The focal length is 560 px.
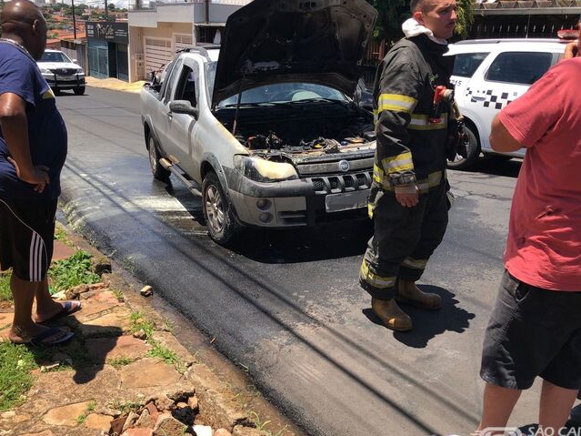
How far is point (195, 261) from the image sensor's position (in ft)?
16.4

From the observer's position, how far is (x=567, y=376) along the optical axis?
2.35 m

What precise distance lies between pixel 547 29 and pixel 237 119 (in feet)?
38.9

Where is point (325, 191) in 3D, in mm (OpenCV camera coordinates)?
(289, -222, 4739)

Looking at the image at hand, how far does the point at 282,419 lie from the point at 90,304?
1.81m

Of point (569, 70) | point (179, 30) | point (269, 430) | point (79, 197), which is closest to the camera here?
point (569, 70)

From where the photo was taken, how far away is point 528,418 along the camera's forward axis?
9.53ft

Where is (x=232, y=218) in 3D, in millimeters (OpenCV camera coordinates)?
(-521, 8, 5015)

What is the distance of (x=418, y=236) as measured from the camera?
11.7 feet

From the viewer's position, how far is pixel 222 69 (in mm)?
5337

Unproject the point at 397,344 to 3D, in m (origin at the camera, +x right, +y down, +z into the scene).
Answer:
(0.68, 0.80, 3.60)

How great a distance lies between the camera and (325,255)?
16.8 feet

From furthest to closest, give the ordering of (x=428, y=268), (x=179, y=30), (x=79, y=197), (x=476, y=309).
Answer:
(x=179, y=30) > (x=79, y=197) > (x=428, y=268) > (x=476, y=309)

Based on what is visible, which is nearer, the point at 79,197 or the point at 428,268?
the point at 428,268

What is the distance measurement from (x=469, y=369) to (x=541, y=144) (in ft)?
5.58

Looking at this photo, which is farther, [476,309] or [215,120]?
[215,120]

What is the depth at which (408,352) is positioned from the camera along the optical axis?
11.5 ft

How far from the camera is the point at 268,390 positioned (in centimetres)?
314

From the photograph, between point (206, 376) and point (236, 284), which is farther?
point (236, 284)

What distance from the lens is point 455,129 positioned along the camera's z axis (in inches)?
142

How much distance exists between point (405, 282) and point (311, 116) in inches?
103

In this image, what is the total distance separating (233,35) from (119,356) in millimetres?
3035

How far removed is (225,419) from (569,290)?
1.68 m
